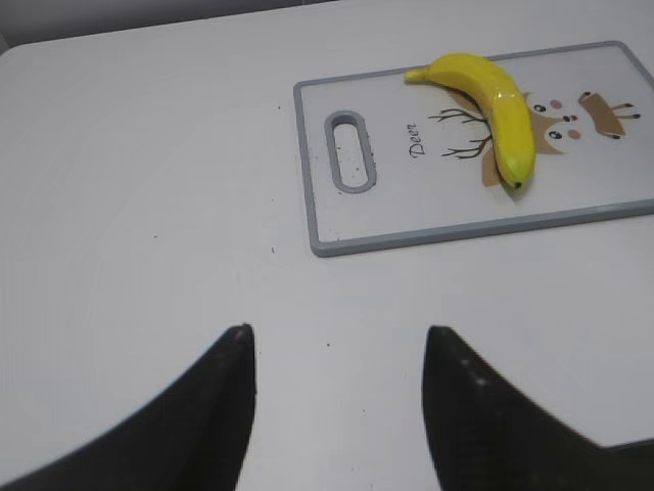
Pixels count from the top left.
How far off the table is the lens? 353 millimetres
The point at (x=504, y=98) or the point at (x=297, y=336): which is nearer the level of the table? the point at (x=297, y=336)
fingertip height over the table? 237 millimetres
